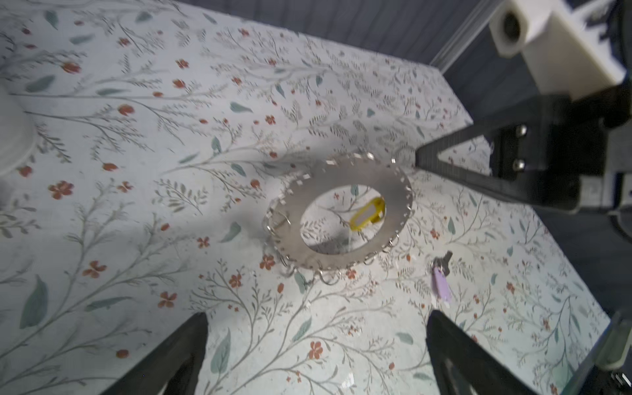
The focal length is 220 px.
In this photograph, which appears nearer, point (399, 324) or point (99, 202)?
point (99, 202)

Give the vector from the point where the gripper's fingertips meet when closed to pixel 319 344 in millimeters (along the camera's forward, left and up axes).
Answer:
(134, -4, -91)

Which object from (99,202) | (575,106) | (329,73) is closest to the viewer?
(575,106)

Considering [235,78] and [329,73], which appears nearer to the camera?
[235,78]

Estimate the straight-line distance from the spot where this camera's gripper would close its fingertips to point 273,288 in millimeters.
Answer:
154

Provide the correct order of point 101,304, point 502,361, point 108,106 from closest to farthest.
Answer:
point 101,304
point 108,106
point 502,361

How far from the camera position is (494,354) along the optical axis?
30.7cm

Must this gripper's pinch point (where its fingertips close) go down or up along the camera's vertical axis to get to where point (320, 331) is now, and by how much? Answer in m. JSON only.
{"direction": "down", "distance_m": 0.082}

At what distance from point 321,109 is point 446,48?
1.885ft

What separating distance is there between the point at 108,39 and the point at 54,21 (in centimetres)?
5.3

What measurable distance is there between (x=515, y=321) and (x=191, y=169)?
0.515m

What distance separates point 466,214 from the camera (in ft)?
1.390

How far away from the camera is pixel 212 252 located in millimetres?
228

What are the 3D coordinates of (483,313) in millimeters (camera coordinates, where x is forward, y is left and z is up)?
(331, -250, -163)

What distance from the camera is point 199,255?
22.2cm

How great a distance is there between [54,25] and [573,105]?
1.701 ft

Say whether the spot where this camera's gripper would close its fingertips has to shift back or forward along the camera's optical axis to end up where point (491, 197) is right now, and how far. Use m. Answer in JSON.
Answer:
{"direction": "forward", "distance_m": 0.071}

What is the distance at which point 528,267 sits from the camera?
0.424m

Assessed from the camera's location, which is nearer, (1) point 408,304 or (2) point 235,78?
(1) point 408,304

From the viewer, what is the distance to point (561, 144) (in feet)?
0.462

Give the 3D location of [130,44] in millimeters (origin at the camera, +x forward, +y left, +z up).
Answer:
(300, 252, 193)

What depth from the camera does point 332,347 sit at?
23.2 centimetres

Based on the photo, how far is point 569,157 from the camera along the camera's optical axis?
0.450ft

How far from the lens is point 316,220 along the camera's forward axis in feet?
0.957

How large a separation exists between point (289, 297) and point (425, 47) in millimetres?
767

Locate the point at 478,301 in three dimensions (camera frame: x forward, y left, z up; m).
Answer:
(0.338, -0.248, -0.149)

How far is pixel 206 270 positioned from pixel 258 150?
157 millimetres
